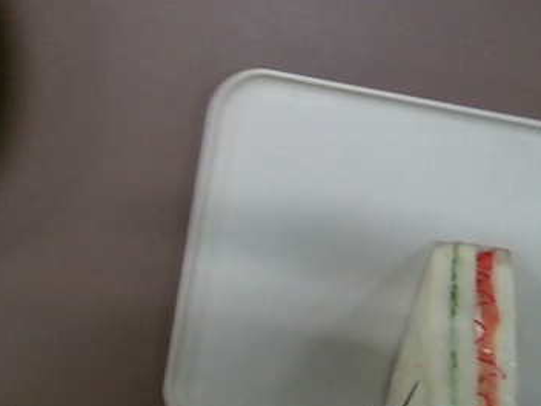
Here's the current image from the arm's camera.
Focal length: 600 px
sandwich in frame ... Yes
